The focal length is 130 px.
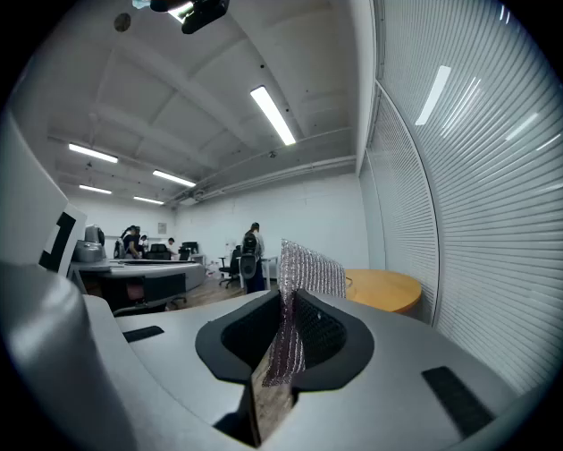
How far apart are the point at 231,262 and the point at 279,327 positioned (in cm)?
361.1

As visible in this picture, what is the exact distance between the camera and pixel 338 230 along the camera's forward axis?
2931mm

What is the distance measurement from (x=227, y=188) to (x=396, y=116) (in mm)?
4000

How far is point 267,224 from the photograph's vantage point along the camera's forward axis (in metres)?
3.69

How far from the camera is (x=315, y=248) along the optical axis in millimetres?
3101

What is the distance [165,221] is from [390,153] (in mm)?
7709

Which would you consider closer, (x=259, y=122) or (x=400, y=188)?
(x=400, y=188)

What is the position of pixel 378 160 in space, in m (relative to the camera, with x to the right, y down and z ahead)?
(1.191, -0.806, 1.342)

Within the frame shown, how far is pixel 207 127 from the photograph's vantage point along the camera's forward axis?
260.4 centimetres

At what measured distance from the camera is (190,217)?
5.19 metres

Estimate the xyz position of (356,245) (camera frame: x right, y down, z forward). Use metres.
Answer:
(1.643, 0.449, 2.717)

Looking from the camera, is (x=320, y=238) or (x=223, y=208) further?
(x=223, y=208)

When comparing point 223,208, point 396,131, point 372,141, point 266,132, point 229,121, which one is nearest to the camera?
point 396,131

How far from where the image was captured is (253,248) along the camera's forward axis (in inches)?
95.45

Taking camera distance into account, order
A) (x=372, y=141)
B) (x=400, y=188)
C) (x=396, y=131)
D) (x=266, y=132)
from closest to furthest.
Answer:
(x=396, y=131) → (x=400, y=188) → (x=372, y=141) → (x=266, y=132)

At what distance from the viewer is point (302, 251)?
126 mm

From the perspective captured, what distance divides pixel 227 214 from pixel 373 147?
426.1 centimetres

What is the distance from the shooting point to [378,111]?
0.92m

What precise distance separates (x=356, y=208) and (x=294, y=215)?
1.50 metres

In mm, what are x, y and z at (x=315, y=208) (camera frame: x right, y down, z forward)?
(842, -406, 3220)

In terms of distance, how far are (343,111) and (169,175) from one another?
4425mm

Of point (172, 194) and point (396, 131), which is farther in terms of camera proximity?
point (172, 194)

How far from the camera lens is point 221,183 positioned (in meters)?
4.40
